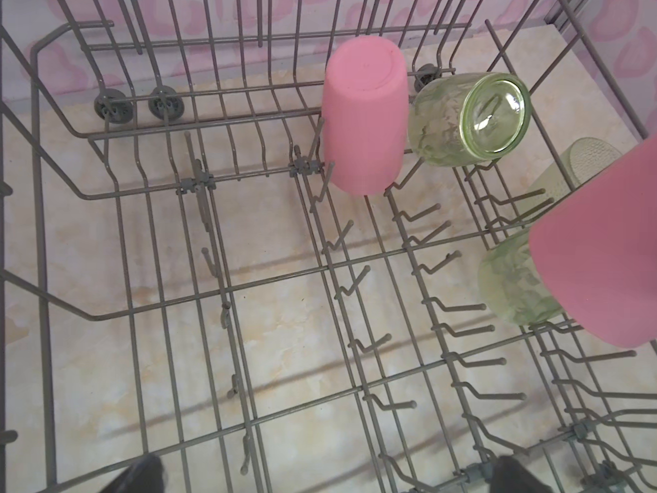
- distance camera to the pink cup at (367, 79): 10 inches
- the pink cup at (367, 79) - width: 3 inches
